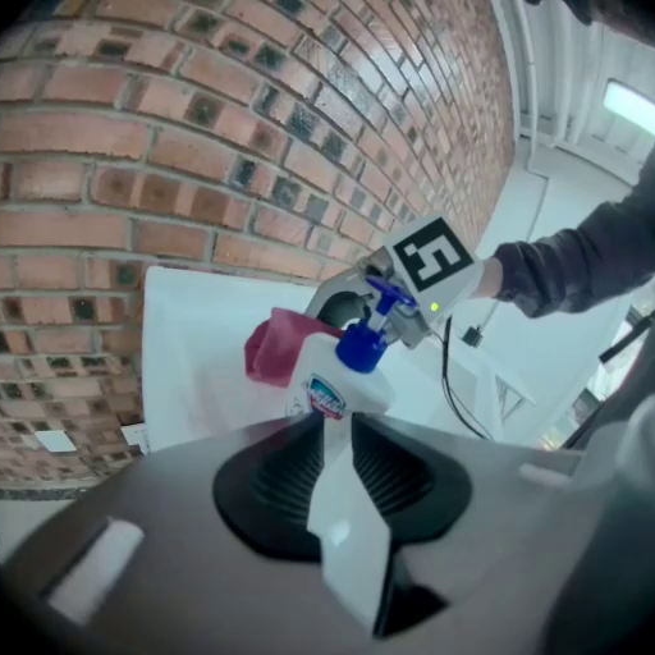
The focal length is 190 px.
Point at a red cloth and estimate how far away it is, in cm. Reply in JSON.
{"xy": [273, 347], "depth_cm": 16.2}
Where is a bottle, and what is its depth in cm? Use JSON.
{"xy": [338, 380], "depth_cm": 12.5}
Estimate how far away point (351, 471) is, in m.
0.171
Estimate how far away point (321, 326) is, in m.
0.187
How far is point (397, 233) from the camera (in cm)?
16.3
